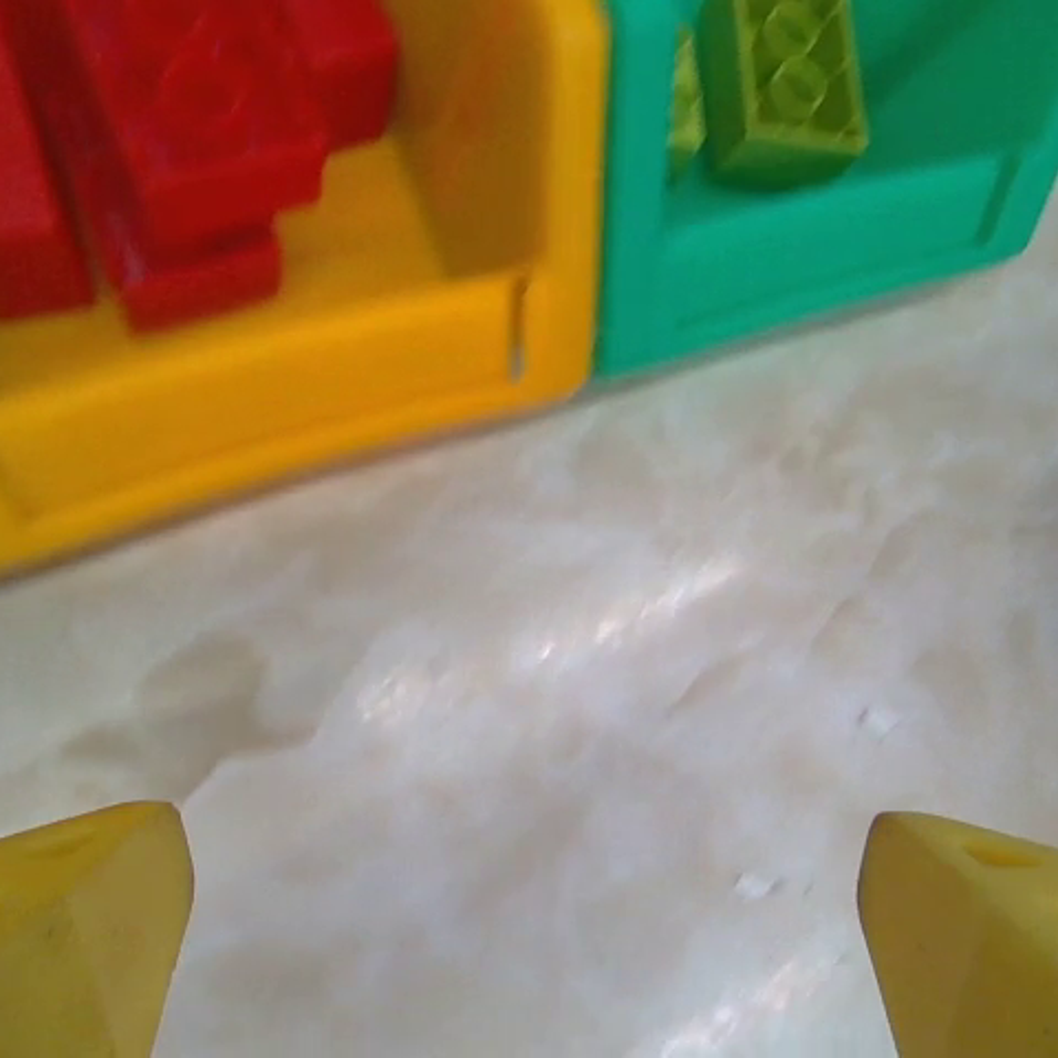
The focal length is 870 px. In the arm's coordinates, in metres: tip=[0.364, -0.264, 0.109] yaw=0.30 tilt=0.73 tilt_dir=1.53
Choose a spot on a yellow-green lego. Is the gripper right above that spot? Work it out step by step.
Yellow-green lego: pixel (785, 111)
Going straight down, the gripper lands at: (395, 795)
Offset right in the picture: about 0.081 m
Offset up in the picture: about 0.158 m
Picture right, in the arm's axes = (cos(yaw), sin(yaw)) = (cos(0.30), sin(0.30)) = (0.955, 0.296)
Picture up, in the arm's axes = (-sin(yaw), cos(yaw)) = (-0.296, 0.955)
Move = offset right * picture right + offset up * picture up = 0.081 * (0.955, 0.296) + 0.158 * (-0.296, 0.955) = (0.031, 0.175) m
Goal = tip + move = (0.364, -0.264) + (0.031, 0.175) = (0.395, -0.089) m
Distance to move = sqrt(0.031^2 + 0.175^2) = 0.178 m
Lined up (within 0.02 m)? 0.178 >= 0.02, so no
